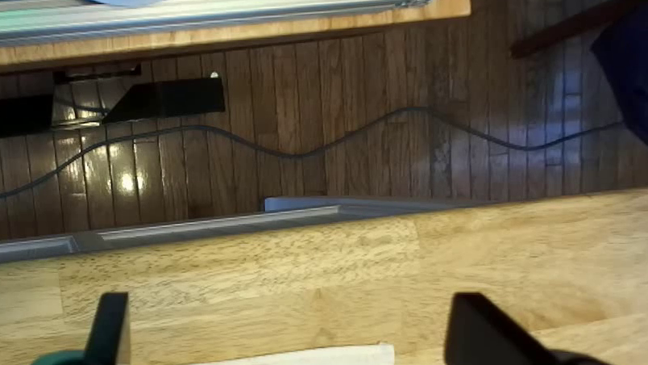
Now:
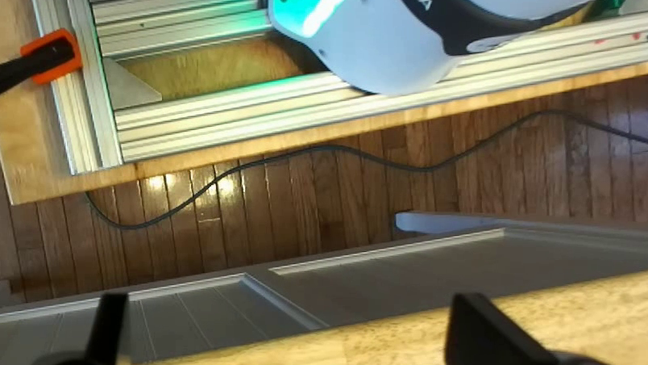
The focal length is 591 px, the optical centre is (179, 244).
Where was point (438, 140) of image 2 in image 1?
[308, 129]
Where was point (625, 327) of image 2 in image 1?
[361, 270]
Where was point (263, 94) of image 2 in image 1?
out of view
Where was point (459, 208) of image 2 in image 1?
[327, 197]
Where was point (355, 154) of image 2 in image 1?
[226, 137]
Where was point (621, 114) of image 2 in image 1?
[481, 116]
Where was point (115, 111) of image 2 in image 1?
out of view
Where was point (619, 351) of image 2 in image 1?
[355, 295]
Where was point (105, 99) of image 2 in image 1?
out of view
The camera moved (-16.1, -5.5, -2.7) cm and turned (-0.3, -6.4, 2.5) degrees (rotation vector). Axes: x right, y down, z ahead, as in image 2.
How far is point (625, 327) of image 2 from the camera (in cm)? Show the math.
Same point in image 1: (361, 270)
Lens distortion: small
With the camera's turn undone = (361, 270) rotated by (0.3, 6.4, -2.5) degrees = (437, 258)
Shift in x = 437 - 625 = -188 px
Pixels from centre = 437 - 179 = 258 px
Depth = (focal length * move right - pixels from centre * move ahead) / shift = (591 * (-16.1) - 258 * (-2.7)) / (-188) = (-9515.1 - (-696.6)) / (-188) = -8818.5 / (-188) = 46.9 cm
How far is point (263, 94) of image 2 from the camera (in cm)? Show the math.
Same point in image 1: out of view, so can't triangulate
Depth by eye ~ 43.0 cm
